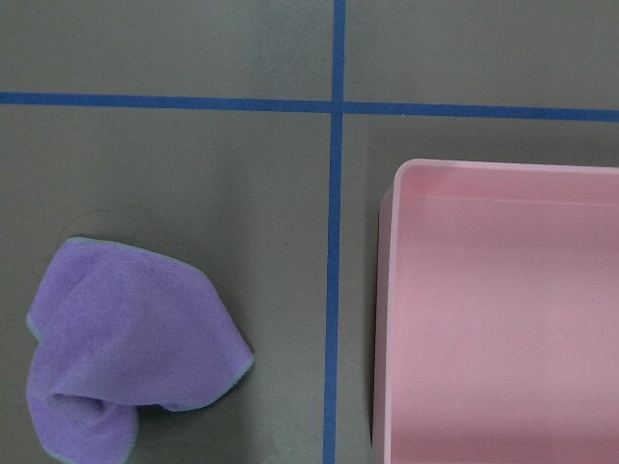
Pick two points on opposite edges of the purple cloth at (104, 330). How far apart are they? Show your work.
True span ≈ 14.1 cm
Edges: (55, 255), (152, 404)
Span in pixels = √((152 − 55)² + (404 − 255)²) = 178 px
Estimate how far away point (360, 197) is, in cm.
37.5
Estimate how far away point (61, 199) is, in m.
0.37
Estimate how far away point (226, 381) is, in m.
0.35
